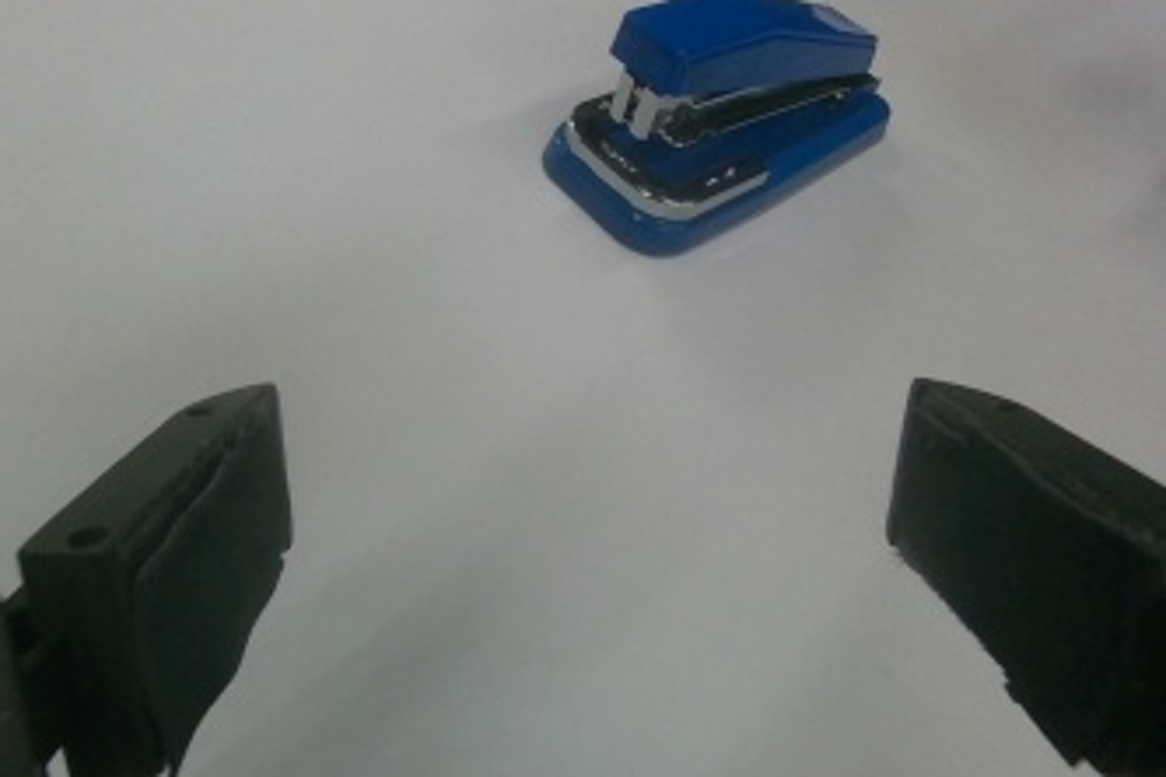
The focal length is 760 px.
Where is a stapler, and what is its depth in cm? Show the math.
Pixel: (744, 103)
Opposite edges: (560, 187), (852, 21)
Apparent size = √((852 - 560)² + (187 - 21)²) = 336 px
Real size ≈ 10.9 cm
Depth = focal length × real size / apparent size = 760 × 10.9 / 336 = 24.7 cm
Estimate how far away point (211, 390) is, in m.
0.175
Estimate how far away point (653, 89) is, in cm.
20.3
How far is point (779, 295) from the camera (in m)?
0.224
